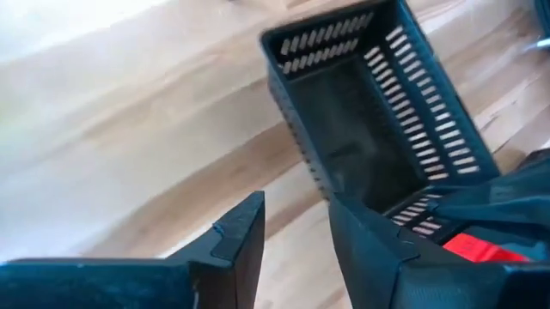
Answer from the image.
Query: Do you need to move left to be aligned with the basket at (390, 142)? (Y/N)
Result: N
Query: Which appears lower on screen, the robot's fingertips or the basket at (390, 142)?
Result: the robot's fingertips
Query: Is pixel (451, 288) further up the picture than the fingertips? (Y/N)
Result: N
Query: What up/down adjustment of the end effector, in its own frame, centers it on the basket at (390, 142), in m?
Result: down: 0.031
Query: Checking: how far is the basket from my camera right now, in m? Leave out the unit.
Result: 0.298
